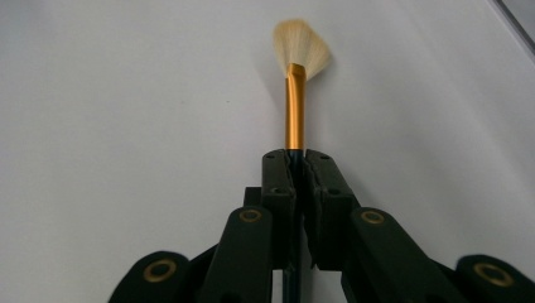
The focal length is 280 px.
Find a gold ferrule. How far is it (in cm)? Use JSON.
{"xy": [295, 73], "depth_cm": 9.2}
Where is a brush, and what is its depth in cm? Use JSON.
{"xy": [302, 48], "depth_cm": 9.6}
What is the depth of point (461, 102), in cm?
11.8
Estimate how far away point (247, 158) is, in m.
0.121
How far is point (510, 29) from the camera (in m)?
0.123
